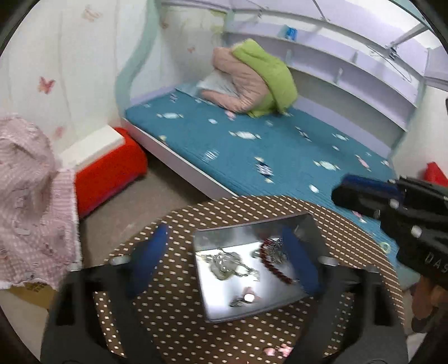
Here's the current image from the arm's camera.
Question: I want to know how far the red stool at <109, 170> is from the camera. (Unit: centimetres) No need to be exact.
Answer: About 89 cm.

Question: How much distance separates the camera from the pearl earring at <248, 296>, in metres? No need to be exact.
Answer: About 0.17 m.

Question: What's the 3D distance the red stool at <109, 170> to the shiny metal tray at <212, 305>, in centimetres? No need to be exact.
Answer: About 102 cm.

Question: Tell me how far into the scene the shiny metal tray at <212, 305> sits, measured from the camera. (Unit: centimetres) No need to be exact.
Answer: About 16 cm.

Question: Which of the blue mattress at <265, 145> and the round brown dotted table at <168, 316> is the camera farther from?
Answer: The blue mattress.

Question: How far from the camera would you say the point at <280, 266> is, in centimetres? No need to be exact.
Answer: About 20 cm.

